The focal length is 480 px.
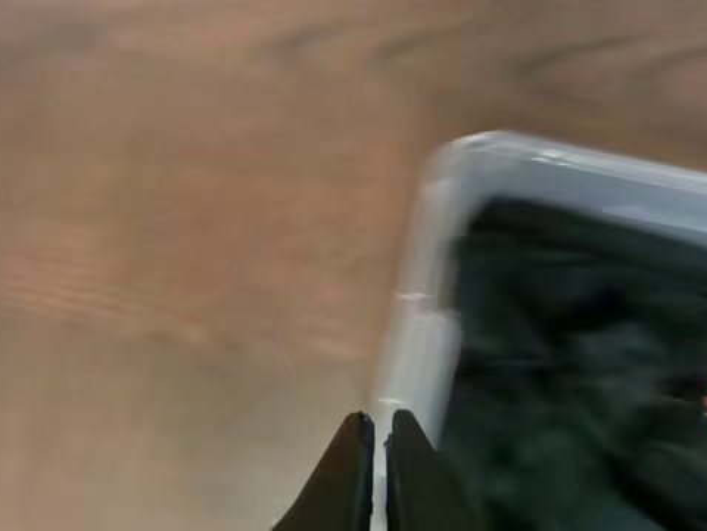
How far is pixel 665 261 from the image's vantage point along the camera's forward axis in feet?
0.99

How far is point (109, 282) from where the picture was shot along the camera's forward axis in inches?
15.50

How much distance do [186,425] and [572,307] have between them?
294 millimetres

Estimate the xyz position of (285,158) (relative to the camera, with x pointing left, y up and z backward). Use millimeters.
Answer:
(54, 85, -385)

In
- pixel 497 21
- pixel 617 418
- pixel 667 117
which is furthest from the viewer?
pixel 497 21

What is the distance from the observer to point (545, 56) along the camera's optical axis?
0.36m

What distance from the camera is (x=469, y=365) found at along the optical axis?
0.32 m

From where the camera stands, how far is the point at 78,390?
1.265 feet

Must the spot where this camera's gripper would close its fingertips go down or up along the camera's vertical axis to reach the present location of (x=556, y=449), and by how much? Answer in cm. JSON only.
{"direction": "down", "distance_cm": 8.5}

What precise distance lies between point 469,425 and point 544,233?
0.453 ft

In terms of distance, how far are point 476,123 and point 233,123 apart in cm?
19.6

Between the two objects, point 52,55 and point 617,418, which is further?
point 52,55

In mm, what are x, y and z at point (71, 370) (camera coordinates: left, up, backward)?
(226, -84, -389)

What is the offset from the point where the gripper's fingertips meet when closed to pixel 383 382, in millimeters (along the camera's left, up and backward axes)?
(-20, -52, -255)

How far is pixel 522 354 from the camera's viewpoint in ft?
1.03

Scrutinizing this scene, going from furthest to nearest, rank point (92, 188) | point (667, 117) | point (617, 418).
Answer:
point (92, 188) → point (667, 117) → point (617, 418)

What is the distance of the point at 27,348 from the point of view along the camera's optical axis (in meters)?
0.40

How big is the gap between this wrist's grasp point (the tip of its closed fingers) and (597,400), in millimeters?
264

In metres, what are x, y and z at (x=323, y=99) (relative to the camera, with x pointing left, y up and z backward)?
(0.024, 0.134, -0.387)

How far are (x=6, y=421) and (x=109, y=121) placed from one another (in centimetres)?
25.9

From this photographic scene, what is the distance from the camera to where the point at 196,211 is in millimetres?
391

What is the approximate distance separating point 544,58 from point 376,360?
265 mm

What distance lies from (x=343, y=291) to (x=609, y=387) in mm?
193

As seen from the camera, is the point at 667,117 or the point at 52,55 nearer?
the point at 667,117

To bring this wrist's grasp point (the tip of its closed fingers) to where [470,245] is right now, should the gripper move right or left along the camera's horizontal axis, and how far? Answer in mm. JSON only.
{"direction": "right", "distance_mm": 79}

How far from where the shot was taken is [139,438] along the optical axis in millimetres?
373

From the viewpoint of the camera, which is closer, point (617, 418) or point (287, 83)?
point (617, 418)
